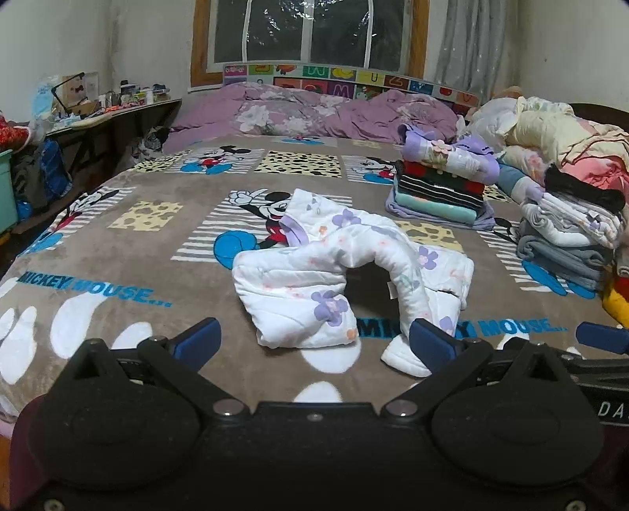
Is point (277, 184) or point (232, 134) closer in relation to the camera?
point (277, 184)

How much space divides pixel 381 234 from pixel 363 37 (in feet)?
5.922

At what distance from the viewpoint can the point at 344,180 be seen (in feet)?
2.741

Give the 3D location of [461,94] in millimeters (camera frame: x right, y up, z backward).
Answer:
(987, 1086, -1580)

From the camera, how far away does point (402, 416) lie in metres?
0.056

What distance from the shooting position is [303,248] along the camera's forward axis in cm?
32.8

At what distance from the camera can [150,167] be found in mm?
897

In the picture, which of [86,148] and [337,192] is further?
[86,148]

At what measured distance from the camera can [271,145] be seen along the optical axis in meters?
1.199

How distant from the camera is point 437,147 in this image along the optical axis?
546mm

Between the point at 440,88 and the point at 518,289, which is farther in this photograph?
the point at 440,88

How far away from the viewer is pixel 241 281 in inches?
12.88

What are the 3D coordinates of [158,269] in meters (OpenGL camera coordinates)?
(-0.242, -0.022, -0.412)

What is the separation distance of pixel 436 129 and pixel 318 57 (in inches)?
34.91

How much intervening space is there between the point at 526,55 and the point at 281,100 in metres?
1.762

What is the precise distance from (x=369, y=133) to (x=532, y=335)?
135.4 cm

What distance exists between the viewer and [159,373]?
71 millimetres

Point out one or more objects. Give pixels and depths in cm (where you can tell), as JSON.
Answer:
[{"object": "cluttered desk", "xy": [98, 114]}, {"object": "purple duvet", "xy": [307, 114], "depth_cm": 147.3}, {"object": "brown cartoon-print blanket", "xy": [137, 252], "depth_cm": 44.8}]
